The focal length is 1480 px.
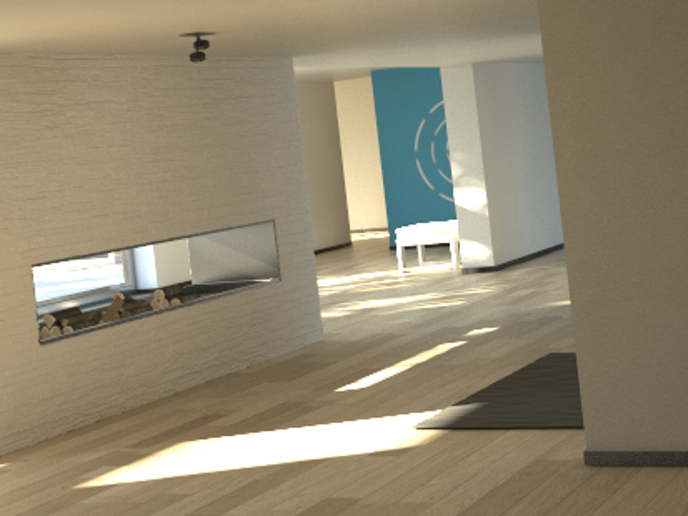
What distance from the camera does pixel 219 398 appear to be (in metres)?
8.14

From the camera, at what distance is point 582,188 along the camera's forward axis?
555cm

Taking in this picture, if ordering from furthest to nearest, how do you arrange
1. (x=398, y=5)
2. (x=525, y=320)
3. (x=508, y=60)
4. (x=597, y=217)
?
(x=508, y=60) → (x=525, y=320) → (x=398, y=5) → (x=597, y=217)

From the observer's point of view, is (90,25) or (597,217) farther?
(90,25)

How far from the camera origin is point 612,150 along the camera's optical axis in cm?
548

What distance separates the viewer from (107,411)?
7.87m

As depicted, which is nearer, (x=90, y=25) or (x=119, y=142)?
(x=90, y=25)

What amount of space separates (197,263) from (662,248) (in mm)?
5006

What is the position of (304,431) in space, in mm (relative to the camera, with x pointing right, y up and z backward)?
(-189, -806, -6916)

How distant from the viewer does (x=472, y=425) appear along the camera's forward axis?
260 inches

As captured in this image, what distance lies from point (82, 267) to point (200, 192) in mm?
6260

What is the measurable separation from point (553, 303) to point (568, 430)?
4.58 meters

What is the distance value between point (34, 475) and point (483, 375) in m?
2.60

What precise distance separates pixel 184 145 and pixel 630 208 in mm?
3839

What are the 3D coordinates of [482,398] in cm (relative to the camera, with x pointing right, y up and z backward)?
(66, -68, -723)

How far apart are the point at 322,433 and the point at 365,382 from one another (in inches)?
54.4

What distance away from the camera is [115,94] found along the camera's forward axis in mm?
8117

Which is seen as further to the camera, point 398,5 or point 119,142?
point 119,142

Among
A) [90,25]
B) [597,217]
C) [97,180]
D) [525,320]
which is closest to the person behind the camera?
[597,217]

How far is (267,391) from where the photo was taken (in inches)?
323

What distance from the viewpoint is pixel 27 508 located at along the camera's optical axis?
5.89 m

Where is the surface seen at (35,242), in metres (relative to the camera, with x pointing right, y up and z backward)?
(-1.56, 0.08, -7.41)

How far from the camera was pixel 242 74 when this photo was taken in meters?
9.42
